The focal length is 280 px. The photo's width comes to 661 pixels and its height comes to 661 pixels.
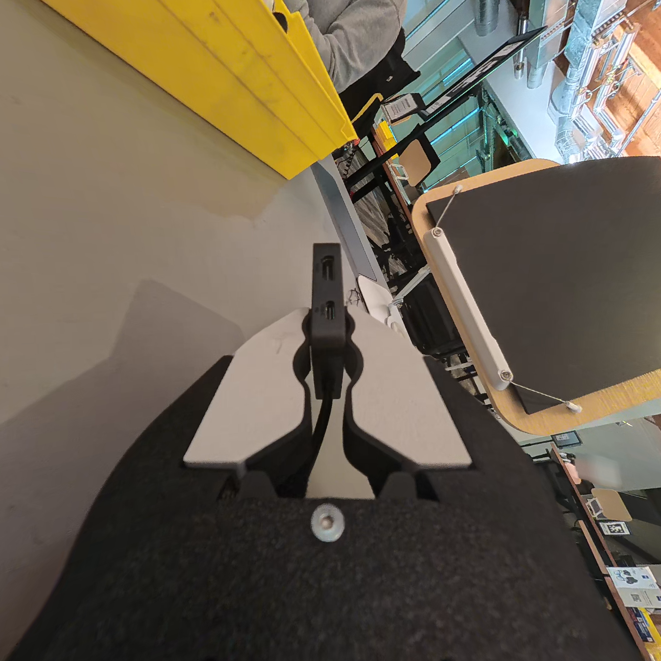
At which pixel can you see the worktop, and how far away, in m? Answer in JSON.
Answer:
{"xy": [107, 250], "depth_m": 0.140}

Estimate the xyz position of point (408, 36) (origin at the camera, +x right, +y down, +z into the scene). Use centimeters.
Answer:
(135.5, -508.9, 479.7)

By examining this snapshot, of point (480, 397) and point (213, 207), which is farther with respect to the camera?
point (480, 397)

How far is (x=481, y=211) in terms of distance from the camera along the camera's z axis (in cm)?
36.8

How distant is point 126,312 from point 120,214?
2.41 inches

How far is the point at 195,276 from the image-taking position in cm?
18.0

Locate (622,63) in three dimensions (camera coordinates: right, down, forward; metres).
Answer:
(3.371, -3.085, 3.200)

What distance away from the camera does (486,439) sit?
0.223 feet

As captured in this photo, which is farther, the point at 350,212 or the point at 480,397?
the point at 480,397

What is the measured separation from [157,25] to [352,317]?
0.831 feet

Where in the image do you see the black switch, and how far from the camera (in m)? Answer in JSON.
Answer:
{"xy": [327, 296], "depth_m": 0.112}

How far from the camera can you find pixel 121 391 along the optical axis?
0.120 meters

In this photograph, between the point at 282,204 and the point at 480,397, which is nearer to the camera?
the point at 282,204

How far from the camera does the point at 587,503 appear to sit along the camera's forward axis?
3232 mm

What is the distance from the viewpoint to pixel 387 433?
0.069 m

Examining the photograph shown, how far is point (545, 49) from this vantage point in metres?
3.657

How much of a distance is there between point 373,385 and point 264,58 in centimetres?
28.7

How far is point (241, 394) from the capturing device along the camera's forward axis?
0.261 ft
